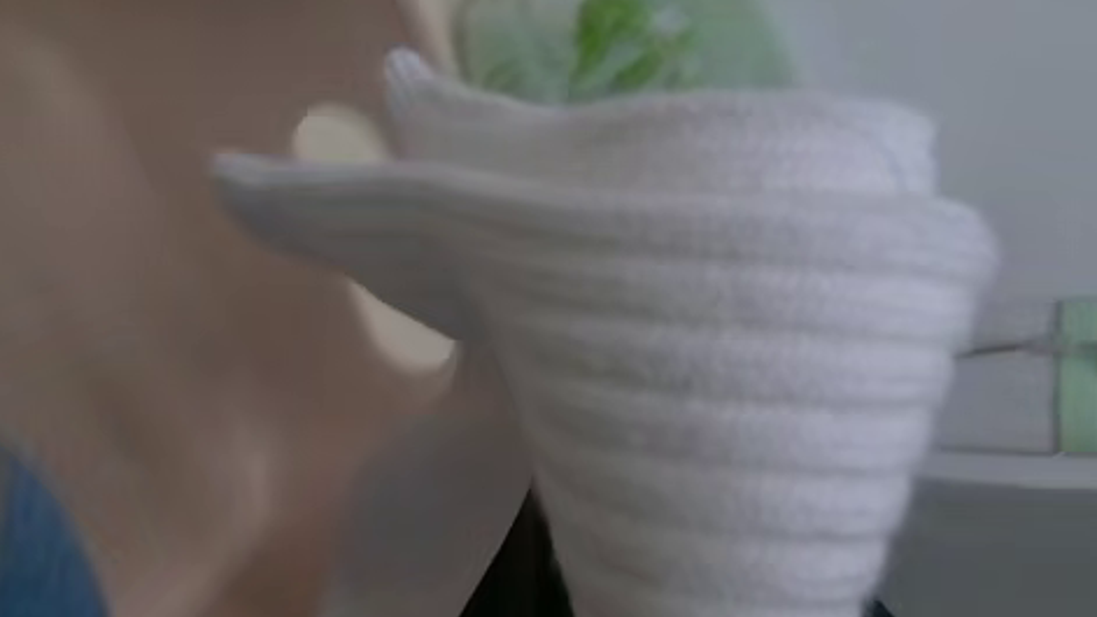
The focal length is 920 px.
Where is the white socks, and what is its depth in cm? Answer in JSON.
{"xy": [685, 424], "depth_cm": 5.4}
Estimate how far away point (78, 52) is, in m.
0.21
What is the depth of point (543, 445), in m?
0.06
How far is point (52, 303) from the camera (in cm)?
21.5
